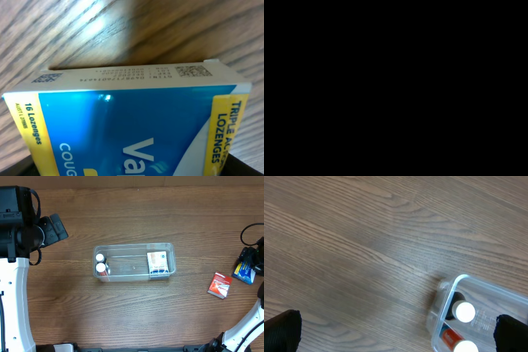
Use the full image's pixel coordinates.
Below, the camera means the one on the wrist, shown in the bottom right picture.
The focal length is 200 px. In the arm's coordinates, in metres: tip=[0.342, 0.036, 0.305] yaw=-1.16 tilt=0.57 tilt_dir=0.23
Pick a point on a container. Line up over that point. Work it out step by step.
Container: at (446, 305)
Spot straight below the gripper: (378, 282)
Error right in the picture ~ 0.107 m
Error up in the picture ~ -0.030 m
Picture right, in the arm's axes = (cos(yaw), sin(yaw)) = (cos(-1.16), sin(-1.16)) = (0.399, -0.917)
Picture up, in the arm's axes = (-sin(yaw), cos(yaw)) = (0.917, 0.399)
Move = error right * picture right + error up * picture up = 0.107 * (0.399, -0.917) + (-0.030) * (0.917, 0.399) = (0.015, -0.110) m
New position = tip + move = (0.342, 0.036) + (0.015, -0.110) = (0.357, -0.074) m
Distance to move = sqrt(0.015**2 + (-0.110)**2) = 0.111 m
Lined up before the move (within 0.02 m)? 0.111 >= 0.02, so no
